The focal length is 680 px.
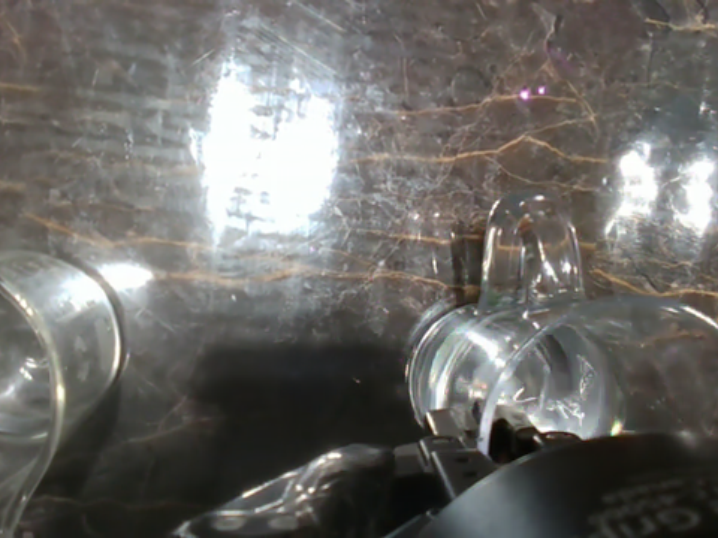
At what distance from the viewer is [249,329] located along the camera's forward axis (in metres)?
0.30

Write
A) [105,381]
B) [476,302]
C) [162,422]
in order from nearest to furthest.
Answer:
[105,381] < [162,422] < [476,302]

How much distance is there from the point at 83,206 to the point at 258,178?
0.246ft

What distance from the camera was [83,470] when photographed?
293 mm

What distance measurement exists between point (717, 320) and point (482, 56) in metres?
0.17

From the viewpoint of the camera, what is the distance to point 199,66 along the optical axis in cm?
29.6

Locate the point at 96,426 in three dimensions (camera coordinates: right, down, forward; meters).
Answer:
(-0.113, 0.068, 0.293)

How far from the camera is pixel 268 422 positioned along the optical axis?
0.30 meters

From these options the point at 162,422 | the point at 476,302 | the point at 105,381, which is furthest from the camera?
the point at 476,302

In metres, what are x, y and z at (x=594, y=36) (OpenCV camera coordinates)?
(0.112, -0.110, 0.324)

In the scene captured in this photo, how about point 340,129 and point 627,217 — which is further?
point 627,217

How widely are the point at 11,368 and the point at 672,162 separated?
12.46 inches

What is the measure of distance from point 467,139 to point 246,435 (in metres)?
0.17

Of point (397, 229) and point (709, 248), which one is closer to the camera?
point (397, 229)

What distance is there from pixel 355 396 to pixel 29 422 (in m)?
0.14

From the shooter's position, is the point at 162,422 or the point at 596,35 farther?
the point at 596,35

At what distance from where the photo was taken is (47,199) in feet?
0.94

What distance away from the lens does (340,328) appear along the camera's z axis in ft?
1.01

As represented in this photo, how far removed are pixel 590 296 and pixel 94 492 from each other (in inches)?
9.58

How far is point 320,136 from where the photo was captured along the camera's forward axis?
1.000 feet

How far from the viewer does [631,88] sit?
328mm

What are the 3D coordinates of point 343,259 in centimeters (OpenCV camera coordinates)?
(-0.7, -0.4, 30.8)

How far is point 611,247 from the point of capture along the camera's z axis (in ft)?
1.08
